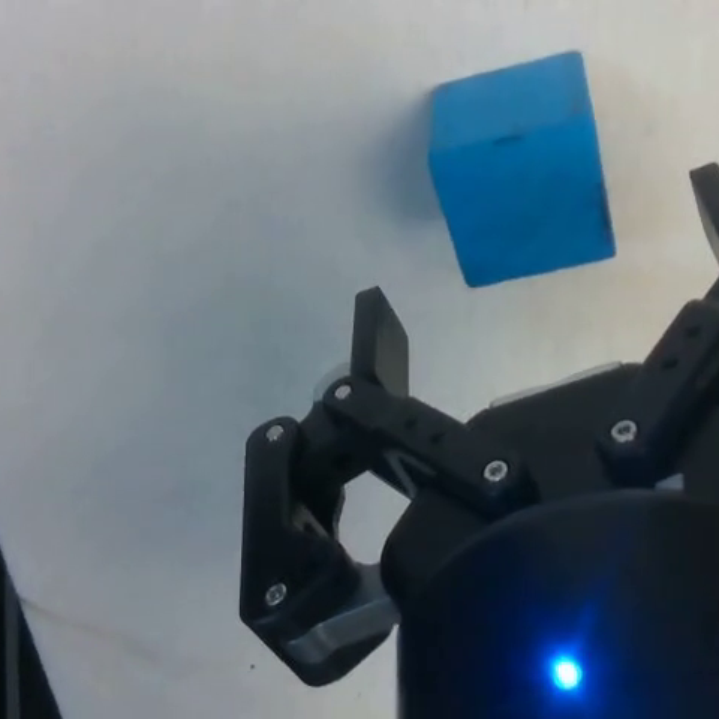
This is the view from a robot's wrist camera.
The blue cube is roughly 1.9 inches across.
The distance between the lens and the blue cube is 10.3 inches.
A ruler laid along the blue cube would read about 2.7 inches.
